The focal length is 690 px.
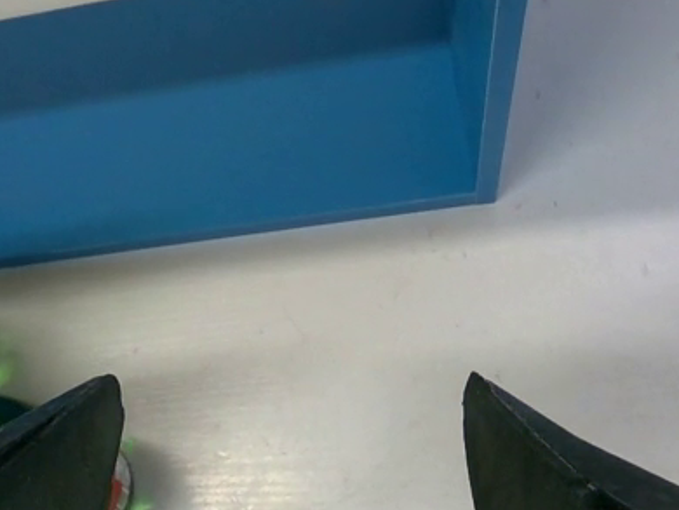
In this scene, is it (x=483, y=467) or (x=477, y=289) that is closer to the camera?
(x=483, y=467)

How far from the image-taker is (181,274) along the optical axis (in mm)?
399

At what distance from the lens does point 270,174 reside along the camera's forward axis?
0.41m

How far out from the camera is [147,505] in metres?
0.34

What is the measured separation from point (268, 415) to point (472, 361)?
0.11m

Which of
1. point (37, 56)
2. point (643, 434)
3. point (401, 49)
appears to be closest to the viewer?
point (643, 434)

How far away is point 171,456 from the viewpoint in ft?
1.15

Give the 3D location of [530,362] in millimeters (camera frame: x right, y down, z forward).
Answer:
(97, 55, 351)

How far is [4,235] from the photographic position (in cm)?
41.7

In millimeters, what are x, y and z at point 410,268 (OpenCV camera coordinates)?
(39, 8, 383)

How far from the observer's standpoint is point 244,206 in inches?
15.95

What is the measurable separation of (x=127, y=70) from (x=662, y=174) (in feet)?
1.11

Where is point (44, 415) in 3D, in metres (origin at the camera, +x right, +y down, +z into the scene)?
(-0.051, 0.027, 0.113)

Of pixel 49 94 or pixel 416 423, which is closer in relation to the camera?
pixel 416 423

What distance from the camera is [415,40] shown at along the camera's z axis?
1.449ft

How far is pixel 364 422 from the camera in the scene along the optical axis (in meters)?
0.35

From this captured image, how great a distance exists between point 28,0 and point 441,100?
0.32 m

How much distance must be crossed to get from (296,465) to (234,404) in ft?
0.16

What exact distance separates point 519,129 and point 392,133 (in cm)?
7.5

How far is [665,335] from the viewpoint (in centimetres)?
34.9

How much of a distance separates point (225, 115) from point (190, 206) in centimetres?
6.6

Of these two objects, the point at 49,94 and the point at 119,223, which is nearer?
the point at 119,223

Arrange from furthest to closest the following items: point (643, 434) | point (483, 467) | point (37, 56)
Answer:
point (37, 56)
point (643, 434)
point (483, 467)
